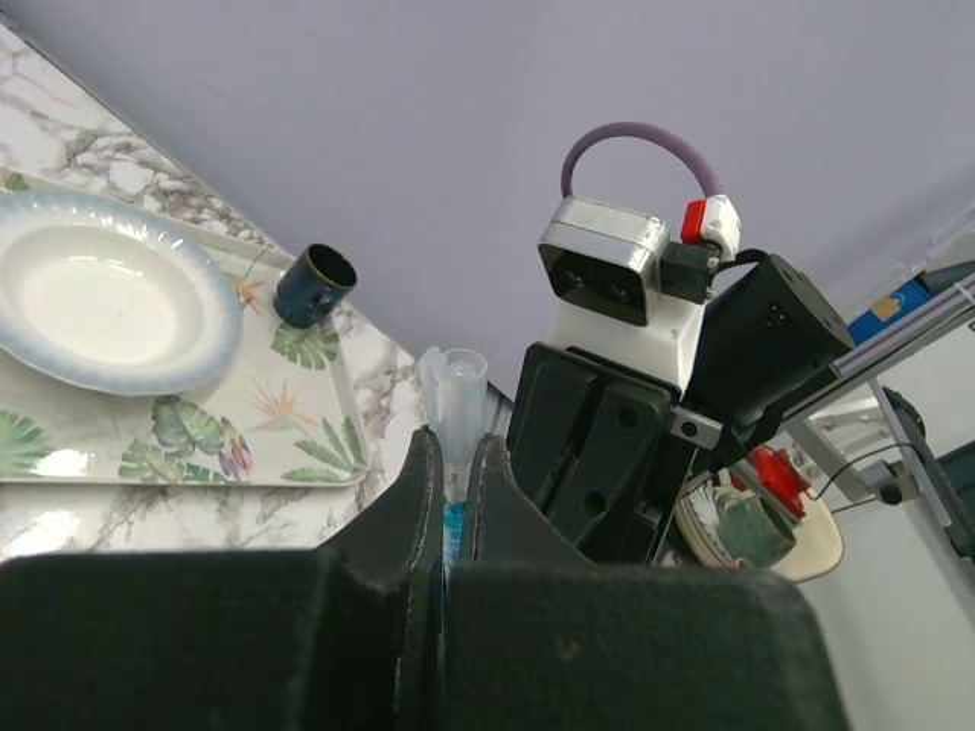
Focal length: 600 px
how long the dark cup at pixel (320, 277) in real life
(Unit: cm) Digits only. Answer: 9.6
How wide does the dark cup at pixel (320, 277) measure, in cm? Digits only. Answer: 5.9
Now determine: the dark cup at pixel (320, 277) or the white plate at pixel (116, 305), which is farther from the camera? Answer: dark cup
